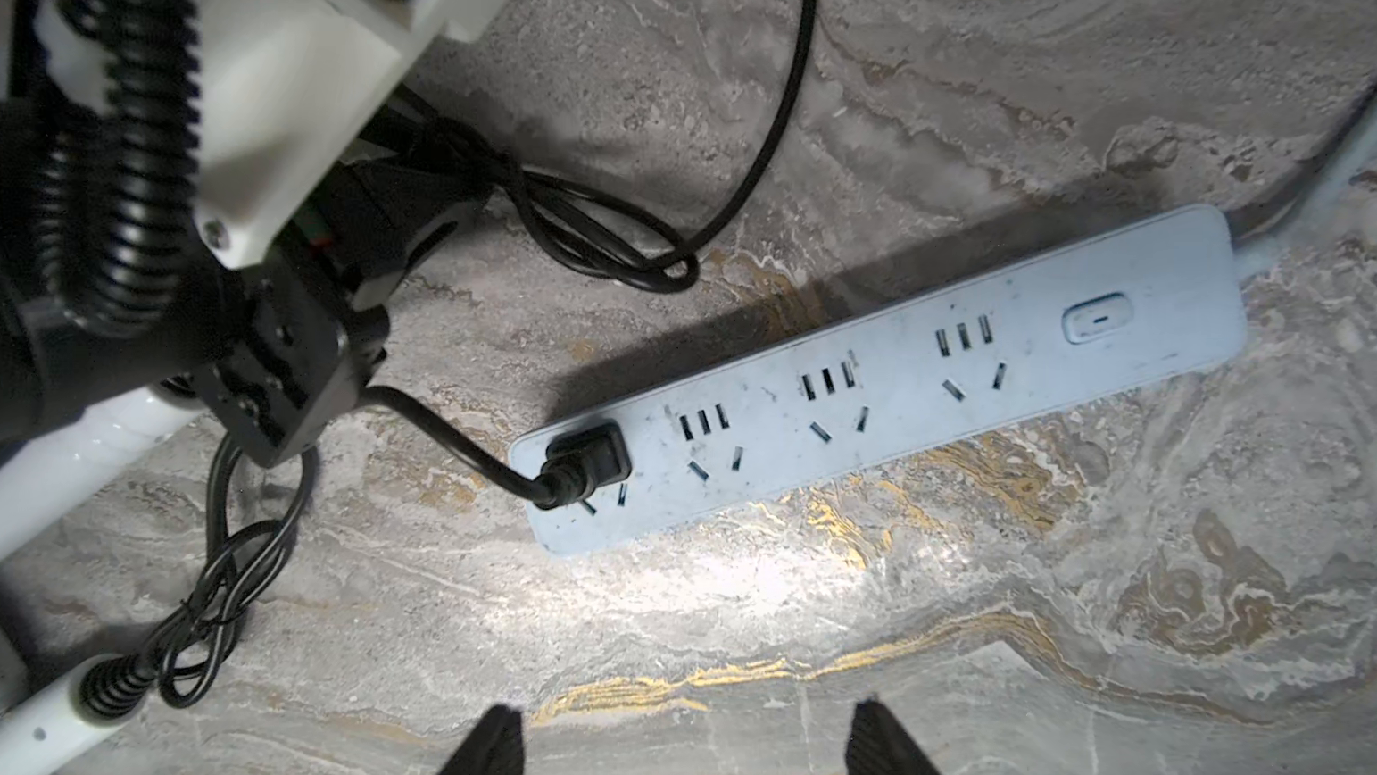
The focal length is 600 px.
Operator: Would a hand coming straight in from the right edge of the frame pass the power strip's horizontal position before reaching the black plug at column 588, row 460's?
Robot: yes
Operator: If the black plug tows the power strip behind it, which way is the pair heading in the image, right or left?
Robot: left
